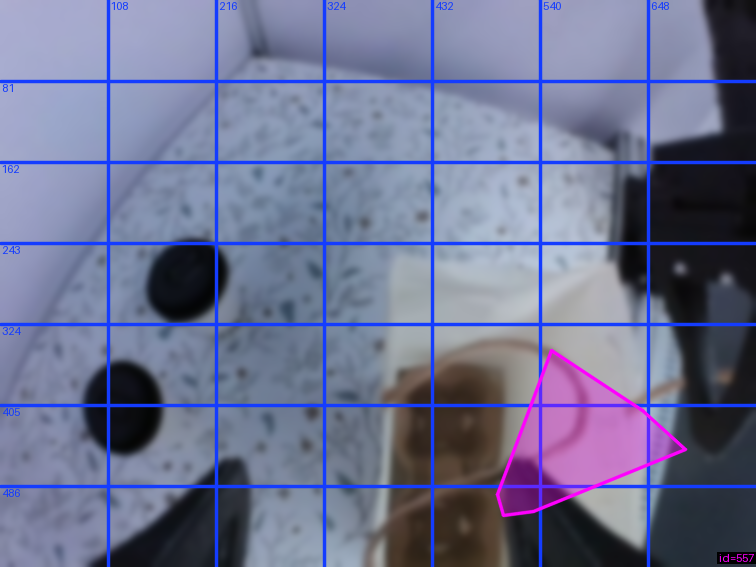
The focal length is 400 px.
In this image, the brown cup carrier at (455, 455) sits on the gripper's right.
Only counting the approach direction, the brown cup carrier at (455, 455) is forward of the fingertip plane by 7.3in.
